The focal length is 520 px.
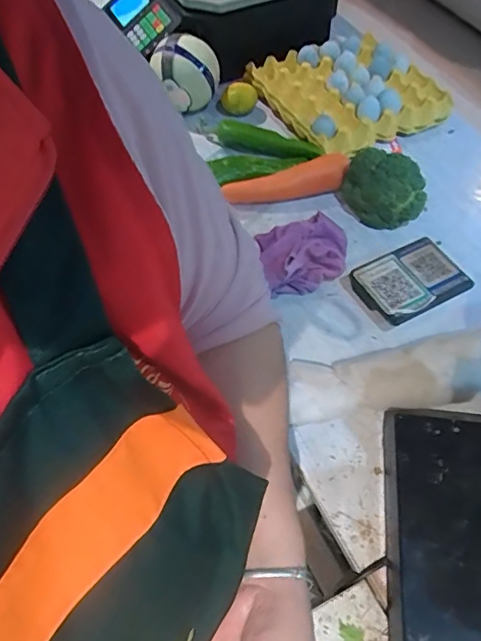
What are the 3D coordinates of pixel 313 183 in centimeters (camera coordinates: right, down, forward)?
(11.9, -22.3, 85.7)

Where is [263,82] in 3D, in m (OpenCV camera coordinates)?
(0.043, -0.446, 0.994)

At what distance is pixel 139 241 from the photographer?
0.186 meters

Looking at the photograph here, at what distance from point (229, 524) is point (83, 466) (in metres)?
0.102

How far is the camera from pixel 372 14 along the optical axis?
2.480 m

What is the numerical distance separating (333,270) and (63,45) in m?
0.600

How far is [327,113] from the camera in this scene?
0.899 metres

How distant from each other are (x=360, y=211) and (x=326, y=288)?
0.153 meters

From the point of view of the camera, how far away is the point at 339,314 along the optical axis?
732 mm

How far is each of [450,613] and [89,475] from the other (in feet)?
1.343

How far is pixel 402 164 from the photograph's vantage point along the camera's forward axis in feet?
2.531

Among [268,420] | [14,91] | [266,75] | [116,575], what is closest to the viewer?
[14,91]

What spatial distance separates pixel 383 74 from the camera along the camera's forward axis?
1.006m

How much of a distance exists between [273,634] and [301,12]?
1040 mm

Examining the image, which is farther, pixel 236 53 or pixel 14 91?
pixel 236 53

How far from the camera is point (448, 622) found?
456 millimetres

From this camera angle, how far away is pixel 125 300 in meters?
0.196

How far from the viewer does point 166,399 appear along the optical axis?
0.217 m

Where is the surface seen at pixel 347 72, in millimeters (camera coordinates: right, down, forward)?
(198, -458, 981)

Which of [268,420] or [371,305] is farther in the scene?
[371,305]

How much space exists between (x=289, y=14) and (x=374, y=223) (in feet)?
1.558

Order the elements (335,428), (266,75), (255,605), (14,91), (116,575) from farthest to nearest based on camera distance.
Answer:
(266,75) > (335,428) > (255,605) > (116,575) > (14,91)
